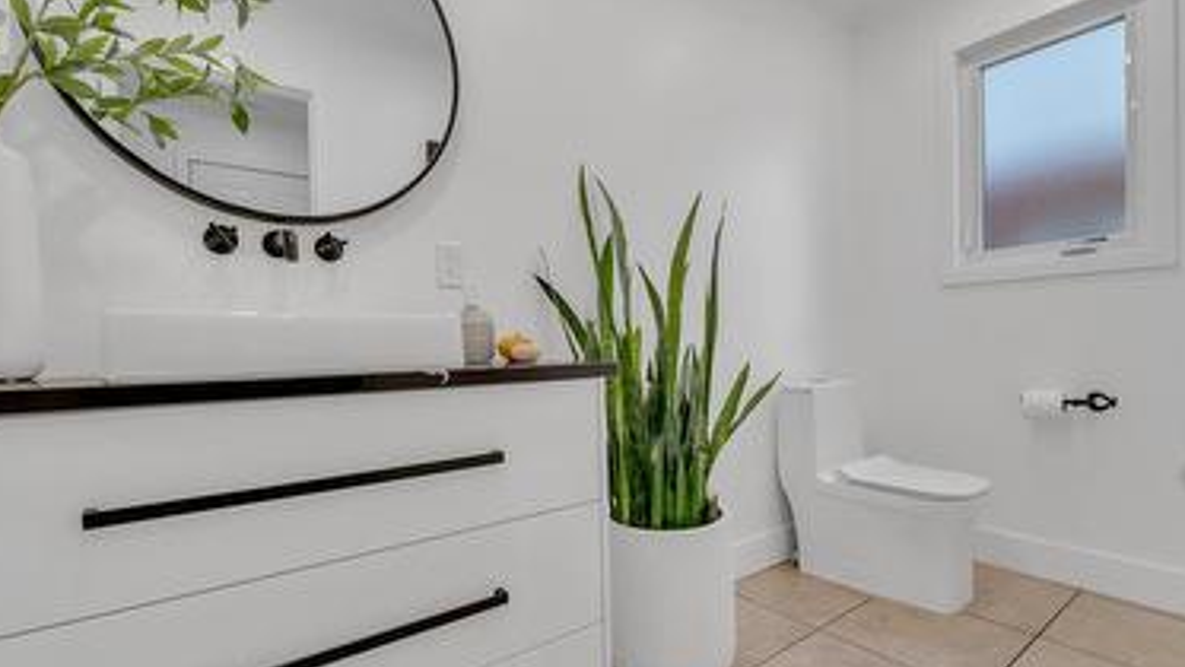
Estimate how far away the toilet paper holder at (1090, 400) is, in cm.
197.7
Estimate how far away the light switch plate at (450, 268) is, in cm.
151.0
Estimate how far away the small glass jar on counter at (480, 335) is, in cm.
130.0
